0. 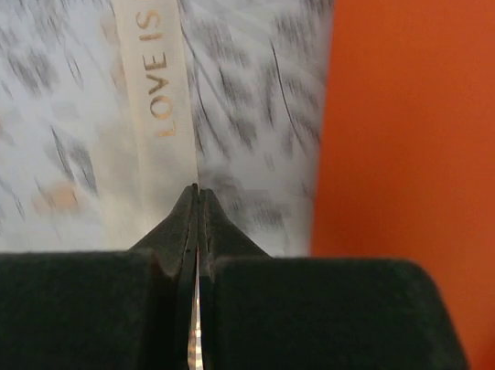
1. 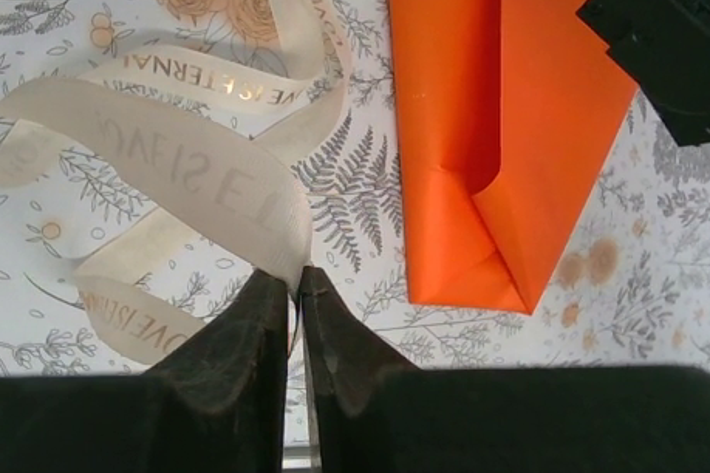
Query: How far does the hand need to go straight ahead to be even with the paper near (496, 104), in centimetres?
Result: 19.1
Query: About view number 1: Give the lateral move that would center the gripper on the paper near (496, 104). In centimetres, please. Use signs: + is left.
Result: -11.8
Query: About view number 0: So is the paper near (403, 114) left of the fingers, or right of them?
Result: right
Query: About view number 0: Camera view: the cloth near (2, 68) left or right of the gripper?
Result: left
